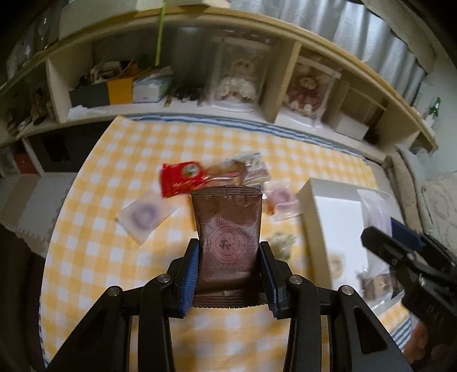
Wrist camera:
Along the viewing direction, how far away is the red packet @ column 181, row 177, in inches? Use a full sentence.
The estimated depth of the red packet @ column 181, row 177 from the camera is 11.2 in.
Along the viewing direction, how far away is the white box @ column 343, row 124, in inches? Use a full sentence.
The estimated depth of the white box @ column 343, row 124 from the camera is 20.5 in.
Along the viewing direction, how far away is the brown snack packet @ column 227, row 213, in inches? Use a full sentence.
The estimated depth of the brown snack packet @ column 227, row 213 from the camera is 4.5 in.
The red packet @ column 181, row 177, length end to end, in inches? Use a full sentence.
The length of the red packet @ column 181, row 177 is about 3.1 in.
